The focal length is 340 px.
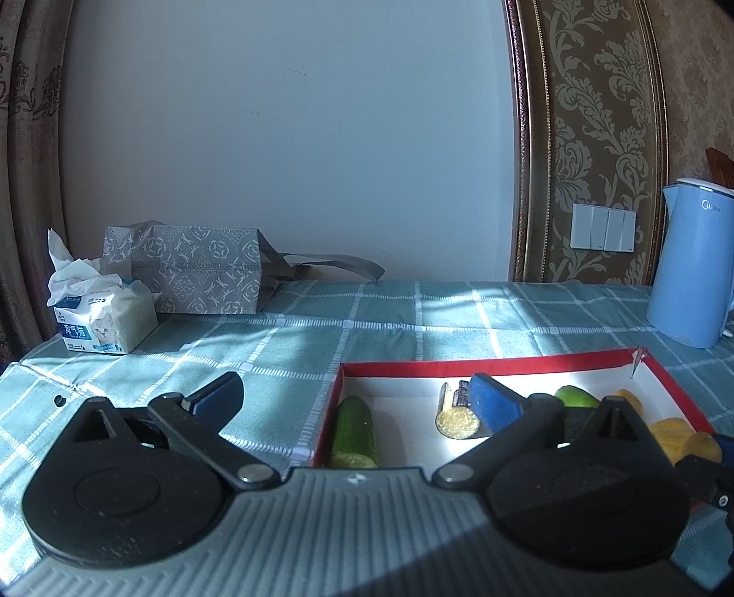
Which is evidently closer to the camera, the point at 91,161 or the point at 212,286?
the point at 212,286

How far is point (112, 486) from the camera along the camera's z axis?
4.5cm

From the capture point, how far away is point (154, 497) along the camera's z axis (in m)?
0.046

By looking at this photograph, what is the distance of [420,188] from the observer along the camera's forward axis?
649 millimetres

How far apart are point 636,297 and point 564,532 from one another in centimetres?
64.3

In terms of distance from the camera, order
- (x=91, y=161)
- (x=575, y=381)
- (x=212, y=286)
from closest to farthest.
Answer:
1. (x=575, y=381)
2. (x=212, y=286)
3. (x=91, y=161)

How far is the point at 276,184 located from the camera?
0.697 meters

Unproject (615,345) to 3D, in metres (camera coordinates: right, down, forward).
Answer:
(0.331, 0.069, 0.339)

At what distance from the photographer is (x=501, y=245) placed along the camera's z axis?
0.635 m

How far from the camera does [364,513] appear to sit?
50 millimetres

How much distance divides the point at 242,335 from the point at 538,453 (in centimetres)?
39.8

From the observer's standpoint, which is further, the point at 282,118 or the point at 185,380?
the point at 282,118

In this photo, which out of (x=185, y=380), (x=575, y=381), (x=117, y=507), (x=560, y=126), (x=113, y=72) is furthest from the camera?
(x=113, y=72)

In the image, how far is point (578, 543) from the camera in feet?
0.113

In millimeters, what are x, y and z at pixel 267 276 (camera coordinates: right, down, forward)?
(-132, -23, 502)

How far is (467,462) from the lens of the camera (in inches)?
2.49

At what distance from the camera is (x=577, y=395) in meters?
0.227

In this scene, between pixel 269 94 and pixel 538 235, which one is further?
pixel 269 94

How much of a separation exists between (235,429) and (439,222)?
54.7 centimetres

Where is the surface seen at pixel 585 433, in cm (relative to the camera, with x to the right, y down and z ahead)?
(5.8, 3.6, 6.7)

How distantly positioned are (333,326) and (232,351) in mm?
129

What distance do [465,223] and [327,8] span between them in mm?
555

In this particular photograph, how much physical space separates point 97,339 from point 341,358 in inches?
12.64
